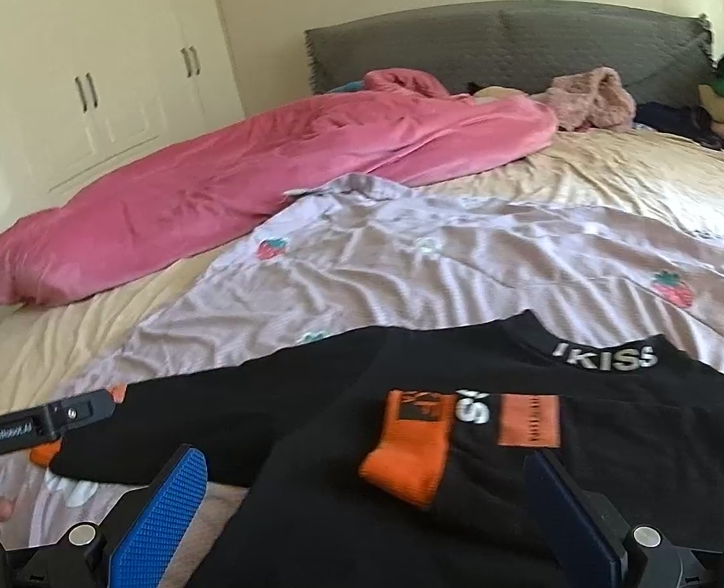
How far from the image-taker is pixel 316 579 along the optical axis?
18.2 cm

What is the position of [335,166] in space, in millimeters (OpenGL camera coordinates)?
(-57, 272, -824)

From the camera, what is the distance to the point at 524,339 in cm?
31.6

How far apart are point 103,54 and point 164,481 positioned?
98.80 inches

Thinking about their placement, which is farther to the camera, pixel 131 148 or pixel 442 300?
pixel 131 148

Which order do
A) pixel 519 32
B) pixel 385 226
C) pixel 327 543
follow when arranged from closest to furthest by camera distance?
pixel 327 543 < pixel 385 226 < pixel 519 32

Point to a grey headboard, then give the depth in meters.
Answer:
[499,43], 1.613 meters

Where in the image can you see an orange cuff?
(406, 461)

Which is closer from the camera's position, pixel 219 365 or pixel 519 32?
pixel 219 365

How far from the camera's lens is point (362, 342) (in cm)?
35.3

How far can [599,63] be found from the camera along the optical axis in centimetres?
140.1

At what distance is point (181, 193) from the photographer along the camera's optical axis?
0.884 meters

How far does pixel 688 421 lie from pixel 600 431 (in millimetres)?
78

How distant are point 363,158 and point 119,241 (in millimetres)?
567

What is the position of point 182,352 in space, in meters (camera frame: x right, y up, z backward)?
(-0.205, -0.063, -0.422)

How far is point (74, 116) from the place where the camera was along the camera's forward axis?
1561 millimetres

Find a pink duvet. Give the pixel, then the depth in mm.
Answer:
(237, 173), 847 mm

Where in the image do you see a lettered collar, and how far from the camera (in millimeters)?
[609,360], 280 millimeters

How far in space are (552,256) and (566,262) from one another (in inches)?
0.73

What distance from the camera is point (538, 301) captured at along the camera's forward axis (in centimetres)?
38.1

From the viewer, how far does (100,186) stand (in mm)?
990
